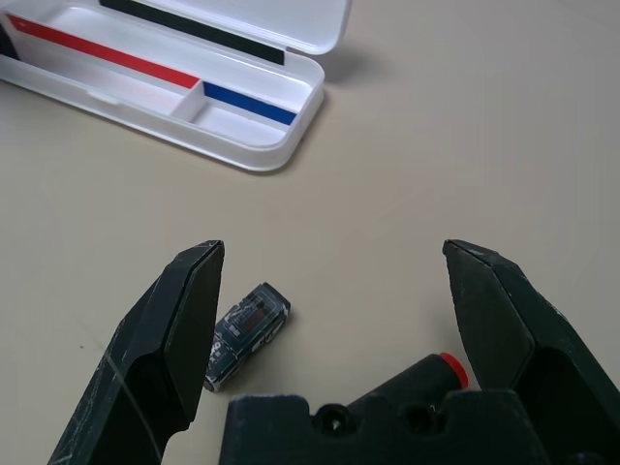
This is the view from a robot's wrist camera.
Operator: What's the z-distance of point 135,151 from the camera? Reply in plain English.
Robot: Somewhere near 19.9 cm.
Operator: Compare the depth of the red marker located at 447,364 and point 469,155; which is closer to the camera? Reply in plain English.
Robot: Going with the red marker located at 447,364.
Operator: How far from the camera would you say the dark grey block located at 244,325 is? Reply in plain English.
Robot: Depth: 14.1 cm.
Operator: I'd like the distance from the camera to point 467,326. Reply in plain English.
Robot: Point 467,326 sits about 10.3 cm away.
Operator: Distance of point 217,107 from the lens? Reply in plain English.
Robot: 22.5 cm, roughly.
